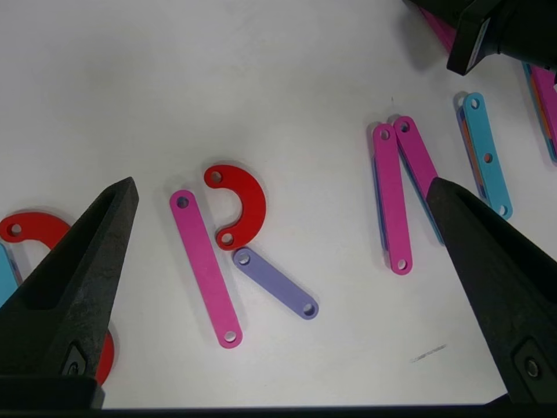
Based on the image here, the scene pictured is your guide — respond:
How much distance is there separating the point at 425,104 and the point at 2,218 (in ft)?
1.171

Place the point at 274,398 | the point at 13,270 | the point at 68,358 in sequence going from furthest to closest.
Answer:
1. the point at 274,398
2. the point at 13,270
3. the point at 68,358

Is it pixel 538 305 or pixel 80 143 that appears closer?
pixel 538 305

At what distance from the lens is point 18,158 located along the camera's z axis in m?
0.264

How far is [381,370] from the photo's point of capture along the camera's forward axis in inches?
13.43

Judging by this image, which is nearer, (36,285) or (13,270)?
(36,285)

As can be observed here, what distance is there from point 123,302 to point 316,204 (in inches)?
6.87

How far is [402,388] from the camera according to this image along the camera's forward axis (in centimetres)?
34.7

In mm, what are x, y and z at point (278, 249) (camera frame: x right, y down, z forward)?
(0, 33, 313)

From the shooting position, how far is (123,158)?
11.06 inches

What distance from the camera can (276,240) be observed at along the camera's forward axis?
0.313m

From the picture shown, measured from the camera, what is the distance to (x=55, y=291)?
7.8cm

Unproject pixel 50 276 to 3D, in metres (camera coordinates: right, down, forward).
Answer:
(-0.051, 0.015, 0.081)

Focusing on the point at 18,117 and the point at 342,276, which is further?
the point at 342,276

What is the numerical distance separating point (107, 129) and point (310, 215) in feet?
0.576

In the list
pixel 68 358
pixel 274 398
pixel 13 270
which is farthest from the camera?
pixel 274 398

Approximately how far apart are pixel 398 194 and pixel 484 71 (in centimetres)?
14.6

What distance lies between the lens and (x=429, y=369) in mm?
353

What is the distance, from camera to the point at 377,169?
0.324 metres

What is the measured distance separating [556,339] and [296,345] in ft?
0.871

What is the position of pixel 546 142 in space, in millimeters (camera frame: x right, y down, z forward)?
(257, -64, 372)

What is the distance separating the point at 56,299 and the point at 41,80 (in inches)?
10.08

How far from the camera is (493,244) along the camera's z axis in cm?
9.4
